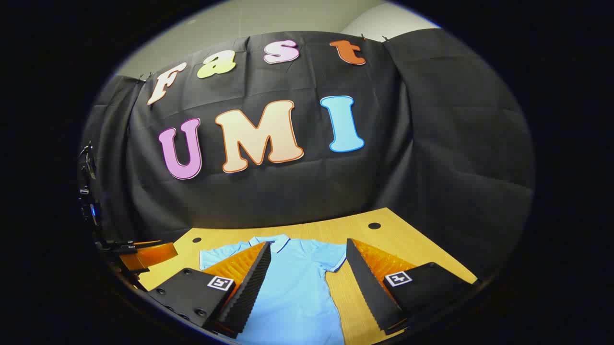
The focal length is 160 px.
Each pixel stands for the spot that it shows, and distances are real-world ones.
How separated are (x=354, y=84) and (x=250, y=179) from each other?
29.40 inches

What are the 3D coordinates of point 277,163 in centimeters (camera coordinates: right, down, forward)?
(-12.5, -6.4, 63.4)

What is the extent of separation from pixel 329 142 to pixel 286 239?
0.505 meters

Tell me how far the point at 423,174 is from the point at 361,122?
1.605 ft

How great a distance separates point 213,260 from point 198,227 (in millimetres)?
325

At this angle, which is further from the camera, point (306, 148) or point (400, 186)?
point (400, 186)

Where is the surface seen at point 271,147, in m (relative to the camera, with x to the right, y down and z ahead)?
(-0.148, -0.137, 0.619)

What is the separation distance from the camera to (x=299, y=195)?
67.2 cm

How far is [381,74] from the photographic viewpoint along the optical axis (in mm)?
643

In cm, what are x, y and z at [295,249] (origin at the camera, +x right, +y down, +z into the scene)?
(-4.4, 30.2, 50.0)

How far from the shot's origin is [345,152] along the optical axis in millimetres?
672

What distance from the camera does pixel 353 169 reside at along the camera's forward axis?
686 mm

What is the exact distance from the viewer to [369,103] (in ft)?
2.164

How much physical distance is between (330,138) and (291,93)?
299 millimetres

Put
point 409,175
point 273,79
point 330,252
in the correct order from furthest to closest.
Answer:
point 409,175 > point 273,79 > point 330,252

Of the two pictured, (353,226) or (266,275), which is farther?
(353,226)

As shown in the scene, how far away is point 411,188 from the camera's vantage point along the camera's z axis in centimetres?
73.3

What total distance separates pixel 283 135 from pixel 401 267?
63.2 cm

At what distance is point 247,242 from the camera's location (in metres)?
0.556

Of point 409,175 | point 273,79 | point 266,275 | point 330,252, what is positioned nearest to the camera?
point 266,275

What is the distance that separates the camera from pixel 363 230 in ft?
1.806

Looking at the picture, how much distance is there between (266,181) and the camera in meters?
0.638

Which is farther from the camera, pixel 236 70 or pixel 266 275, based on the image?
pixel 236 70
